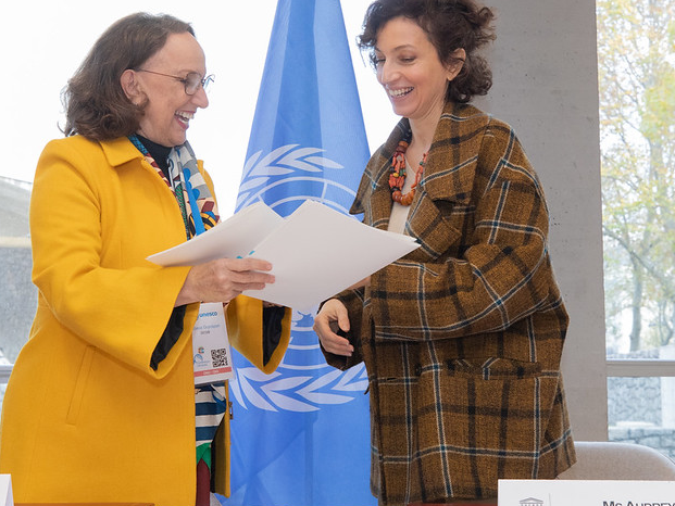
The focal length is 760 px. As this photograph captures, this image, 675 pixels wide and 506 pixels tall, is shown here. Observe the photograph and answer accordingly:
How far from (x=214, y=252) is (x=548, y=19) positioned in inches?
103

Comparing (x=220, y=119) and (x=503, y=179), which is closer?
(x=503, y=179)

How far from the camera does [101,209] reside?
5.77ft

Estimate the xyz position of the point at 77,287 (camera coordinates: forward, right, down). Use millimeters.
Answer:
(1584, -536, 71)

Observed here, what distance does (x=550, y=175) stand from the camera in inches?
140

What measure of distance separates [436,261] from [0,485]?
3.54ft

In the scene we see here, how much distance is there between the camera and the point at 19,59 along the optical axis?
3.80 m

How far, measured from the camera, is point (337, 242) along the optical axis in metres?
1.49

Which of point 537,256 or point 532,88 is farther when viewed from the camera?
point 532,88

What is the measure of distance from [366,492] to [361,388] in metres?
0.37

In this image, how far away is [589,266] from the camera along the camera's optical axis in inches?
139

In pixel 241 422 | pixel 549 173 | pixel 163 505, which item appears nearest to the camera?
pixel 163 505

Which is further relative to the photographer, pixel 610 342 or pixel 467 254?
pixel 610 342

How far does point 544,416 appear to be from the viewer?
1679 mm

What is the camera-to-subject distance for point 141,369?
169 cm

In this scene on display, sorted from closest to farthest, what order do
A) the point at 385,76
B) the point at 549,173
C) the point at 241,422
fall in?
the point at 385,76, the point at 241,422, the point at 549,173

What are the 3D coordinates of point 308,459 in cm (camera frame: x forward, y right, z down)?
(271, -10, 73)

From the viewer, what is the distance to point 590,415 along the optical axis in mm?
3473

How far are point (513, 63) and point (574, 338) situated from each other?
4.33ft

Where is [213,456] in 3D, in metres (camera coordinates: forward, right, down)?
(1.90, -0.31, 0.51)

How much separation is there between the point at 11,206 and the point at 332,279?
2.67 m

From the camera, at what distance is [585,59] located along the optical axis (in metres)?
3.60

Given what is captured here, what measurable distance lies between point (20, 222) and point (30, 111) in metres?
0.55
